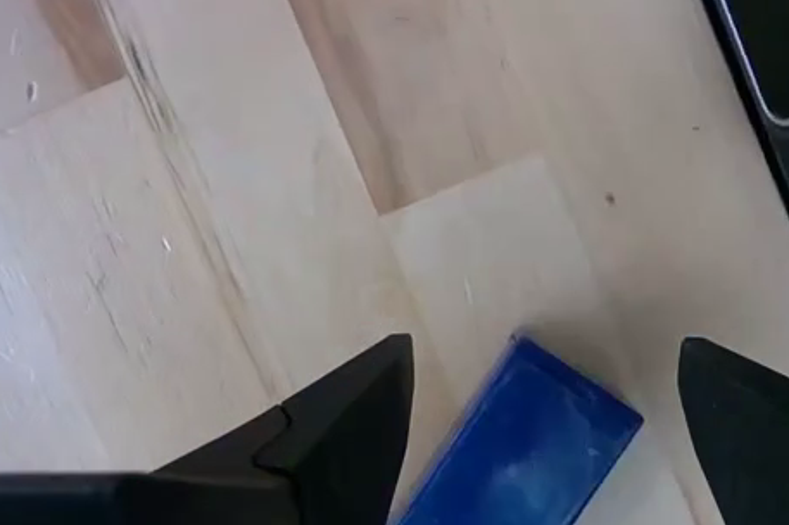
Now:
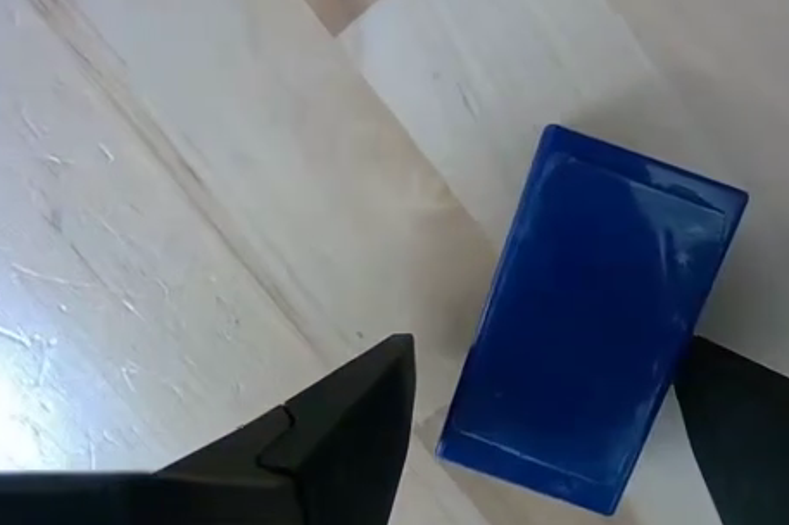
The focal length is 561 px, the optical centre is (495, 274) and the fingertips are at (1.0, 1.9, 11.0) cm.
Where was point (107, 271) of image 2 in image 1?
[131, 338]
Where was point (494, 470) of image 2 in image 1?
out of view
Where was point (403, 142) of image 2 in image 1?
[408, 302]
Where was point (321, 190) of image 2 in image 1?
[333, 322]
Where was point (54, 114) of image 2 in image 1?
[132, 205]
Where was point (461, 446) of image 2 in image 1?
out of view
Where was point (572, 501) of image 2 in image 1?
out of view
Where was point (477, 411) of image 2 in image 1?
out of view
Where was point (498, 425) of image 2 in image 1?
out of view
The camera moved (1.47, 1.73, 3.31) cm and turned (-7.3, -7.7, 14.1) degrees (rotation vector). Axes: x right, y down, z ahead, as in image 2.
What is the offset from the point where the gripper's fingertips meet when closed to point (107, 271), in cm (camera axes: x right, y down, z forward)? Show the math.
In image 1: (131, 338)
Lens distortion: small
Without the rotation = (131, 338) rotated by (7.3, 7.7, -14.1) degrees = (249, 335)
Parallax in x = 249 - 107 = 142 px
Pixels from centre = 249 - 495 = -246 px
Depth = (focal length × move right - pixels from centre × move ahead) / parallax = (561 × 1.47 - (-246) × 3.31) / 142 = (824.67 - (-814.26)) / 142 = 1638.93 / 142 = 11.5 cm
Right of the camera = (x - centre x) × depth / focal length = (107 - 495) × 11.5 / 561 = -8.0 cm
Down from the camera = (y - centre y) × depth / focal length = (271 - 274) × 11.5 / 561 = -0.1 cm
From the fingertips = (right, down, depth) - fingertips = (-8.0, -0.1, 11.5) - (1.0, 1.9, 11.0) = (-9.0, -2.0, 0.5) cm
Between the fingers? no
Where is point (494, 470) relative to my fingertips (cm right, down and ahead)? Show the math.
In image 1: out of view, so can't triangulate
Depth ≈ 9.5 cm
Right of the camera = (x - centre x) × depth / focal length = (494 - 495) × 9.5 / 561 = 0.0 cm
Down from the camera = (y - centre y) × depth / focal length = (470 - 274) × 9.5 / 561 = 3.3 cm
From the fingertips = (right, down, depth) - fingertips = (0.0, 3.3, 9.5) - (1.0, 1.9, 11.0) = (-1.0, 1.4, -1.5) cm
Between the fingers? yes
